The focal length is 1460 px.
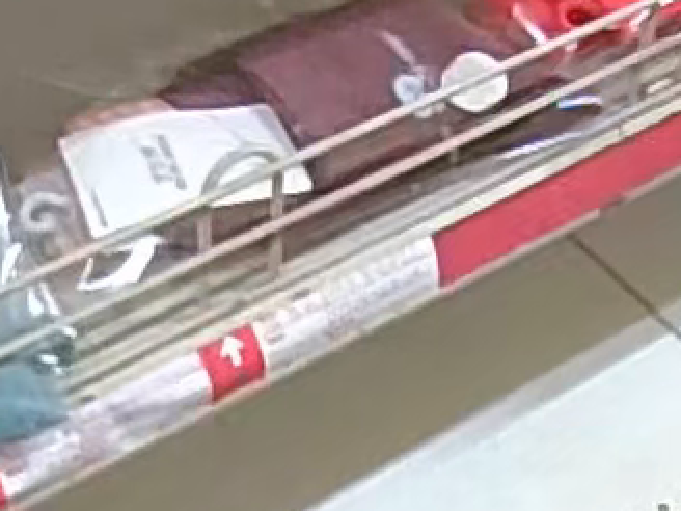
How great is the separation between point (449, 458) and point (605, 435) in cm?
9.0

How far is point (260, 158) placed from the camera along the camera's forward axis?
1.630 feet

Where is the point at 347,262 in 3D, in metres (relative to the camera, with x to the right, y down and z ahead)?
(0.003, 0.003, 0.541)

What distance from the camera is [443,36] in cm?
57.6

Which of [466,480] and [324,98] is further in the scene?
[466,480]

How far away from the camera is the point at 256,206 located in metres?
0.502

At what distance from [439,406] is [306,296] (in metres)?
0.329

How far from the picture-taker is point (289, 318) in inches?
20.98

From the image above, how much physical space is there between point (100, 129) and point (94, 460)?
0.119 m

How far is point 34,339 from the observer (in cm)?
48.6

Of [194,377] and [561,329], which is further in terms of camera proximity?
[561,329]

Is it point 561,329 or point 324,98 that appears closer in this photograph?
point 324,98

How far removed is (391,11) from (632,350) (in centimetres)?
35.3

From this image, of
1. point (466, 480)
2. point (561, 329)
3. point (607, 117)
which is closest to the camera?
point (607, 117)

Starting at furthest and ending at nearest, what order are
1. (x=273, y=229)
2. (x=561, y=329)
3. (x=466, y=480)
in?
(x=561, y=329), (x=466, y=480), (x=273, y=229)

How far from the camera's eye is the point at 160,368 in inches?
20.11

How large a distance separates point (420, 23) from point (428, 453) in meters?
0.302

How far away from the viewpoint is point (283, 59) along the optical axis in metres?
0.564

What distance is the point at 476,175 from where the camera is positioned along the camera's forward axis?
0.562 meters

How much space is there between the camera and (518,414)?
830 millimetres

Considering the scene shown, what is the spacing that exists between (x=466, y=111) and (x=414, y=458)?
0.301 metres

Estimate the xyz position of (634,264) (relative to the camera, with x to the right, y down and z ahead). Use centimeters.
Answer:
(17.9, 0.6, 89.2)

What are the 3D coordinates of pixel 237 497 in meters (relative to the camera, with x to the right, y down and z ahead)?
(-0.057, 0.135, 0.816)
